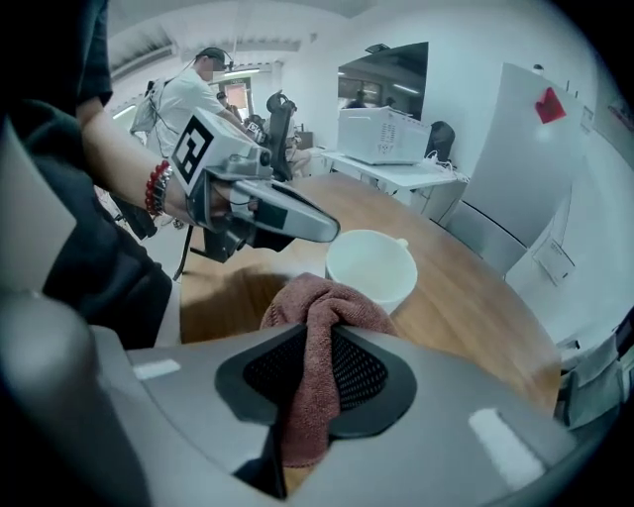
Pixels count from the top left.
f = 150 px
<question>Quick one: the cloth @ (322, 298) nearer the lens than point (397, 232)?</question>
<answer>Yes</answer>
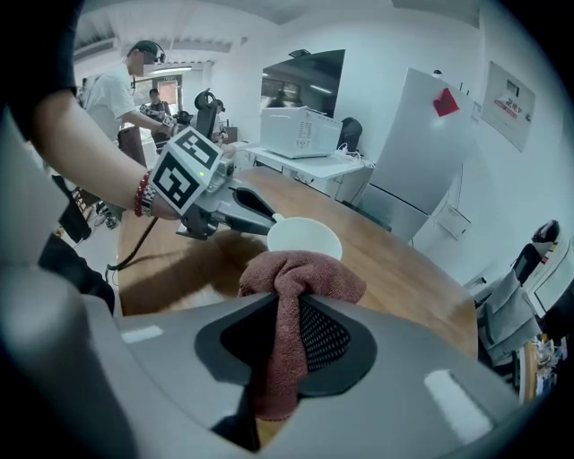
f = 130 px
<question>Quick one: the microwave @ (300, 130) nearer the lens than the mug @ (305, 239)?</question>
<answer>No</answer>
